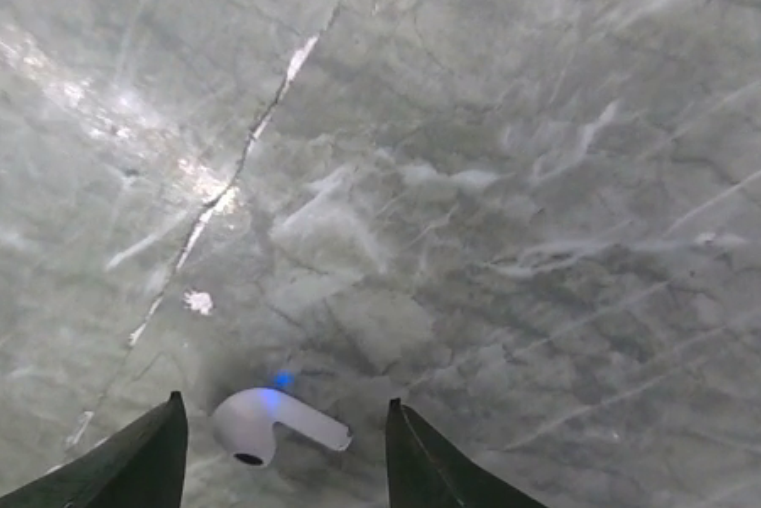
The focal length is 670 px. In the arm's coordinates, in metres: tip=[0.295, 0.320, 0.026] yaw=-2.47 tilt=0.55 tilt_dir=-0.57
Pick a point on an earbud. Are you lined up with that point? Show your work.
Earbud: pixel (247, 417)
Going straight down, the gripper lands at: (290, 406)
Error right in the picture ≈ -0.010 m
Error up in the picture ≈ -0.003 m
Picture right, in the arm's axes = (cos(yaw), sin(yaw)) = (cos(-2.47), sin(-2.47)) = (-0.783, -0.622)
Picture up, in the arm's axes = (-sin(yaw), cos(yaw)) = (0.622, -0.783)
Move = error right · picture right + error up · picture up = -0.010 · (-0.783, -0.622) + (-0.003) · (0.622, -0.783) = (0.006, 0.009) m
Goal = tip + move = (0.295, 0.320) + (0.006, 0.009) = (0.301, 0.329) m
Length of the move = √(0.006² + 0.009²) = 0.011 m
Lined up (within 0.02 m)? 0.011 < 0.02, so yes
